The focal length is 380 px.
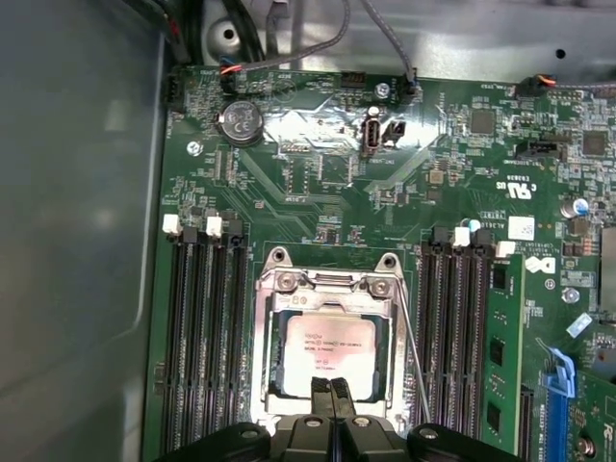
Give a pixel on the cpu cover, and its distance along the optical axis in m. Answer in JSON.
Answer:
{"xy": [327, 285], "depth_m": 0.186}

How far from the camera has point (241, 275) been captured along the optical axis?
0.19 metres

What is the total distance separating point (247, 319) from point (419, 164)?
0.12 m

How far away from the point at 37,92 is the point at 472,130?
0.18 metres

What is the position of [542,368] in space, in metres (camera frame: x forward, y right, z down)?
(0.190, 0.118, 0.067)

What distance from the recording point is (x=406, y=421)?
0.19 meters

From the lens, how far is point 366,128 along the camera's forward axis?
0.18 m

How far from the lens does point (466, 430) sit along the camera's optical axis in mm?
186

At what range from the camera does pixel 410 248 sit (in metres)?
0.19

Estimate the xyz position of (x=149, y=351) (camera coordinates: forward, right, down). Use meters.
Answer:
(0.190, -0.080, 0.058)

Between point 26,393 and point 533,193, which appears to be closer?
point 26,393

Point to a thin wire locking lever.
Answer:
(416, 361)

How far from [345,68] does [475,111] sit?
7.3cm

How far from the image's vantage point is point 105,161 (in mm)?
148

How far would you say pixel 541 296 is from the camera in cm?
19.1

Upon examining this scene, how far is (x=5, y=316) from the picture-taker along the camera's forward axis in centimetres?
10.2

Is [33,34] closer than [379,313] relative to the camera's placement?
Yes

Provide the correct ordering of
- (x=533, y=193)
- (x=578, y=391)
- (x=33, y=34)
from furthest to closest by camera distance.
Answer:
(x=533, y=193) → (x=578, y=391) → (x=33, y=34)
